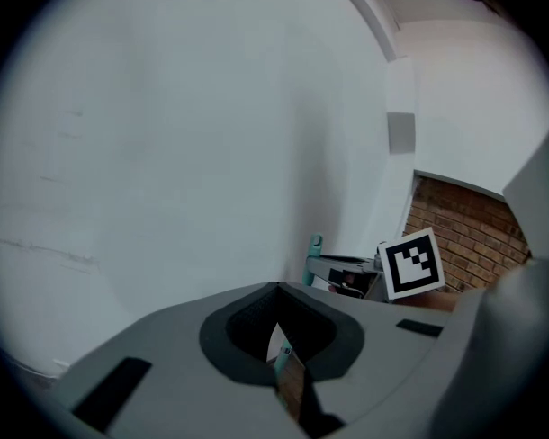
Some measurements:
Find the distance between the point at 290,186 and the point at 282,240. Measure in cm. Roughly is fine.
12 centimetres.
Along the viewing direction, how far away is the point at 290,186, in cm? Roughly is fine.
27 centimetres.
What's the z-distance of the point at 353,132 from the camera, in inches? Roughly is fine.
13 inches.
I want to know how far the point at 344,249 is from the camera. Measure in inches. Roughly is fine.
21 inches.
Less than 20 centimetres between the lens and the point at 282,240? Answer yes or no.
No.
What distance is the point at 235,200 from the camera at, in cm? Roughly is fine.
21 centimetres.
